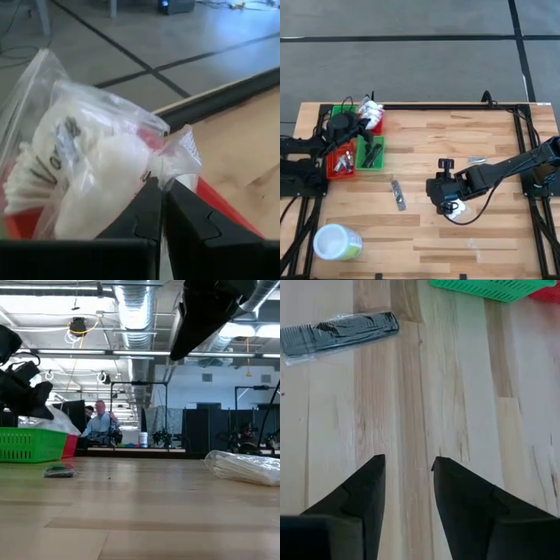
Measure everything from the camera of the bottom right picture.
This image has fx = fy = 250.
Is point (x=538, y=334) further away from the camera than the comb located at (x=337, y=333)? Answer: Yes.
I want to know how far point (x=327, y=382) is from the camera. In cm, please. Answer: In this image, the depth of point (x=327, y=382) is roughly 23.9 centimetres.
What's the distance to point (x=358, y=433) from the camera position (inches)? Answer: The z-distance from the camera to point (x=358, y=433) is 9.6 inches.
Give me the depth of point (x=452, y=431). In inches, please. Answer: In camera coordinates, point (x=452, y=431) has a depth of 11.5 inches.
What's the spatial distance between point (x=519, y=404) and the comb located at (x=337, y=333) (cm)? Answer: Point (x=519, y=404) and the comb located at (x=337, y=333) sit about 24.0 centimetres from each other.
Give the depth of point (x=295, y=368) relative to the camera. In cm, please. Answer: The camera sees point (x=295, y=368) at a depth of 22.8 centimetres.
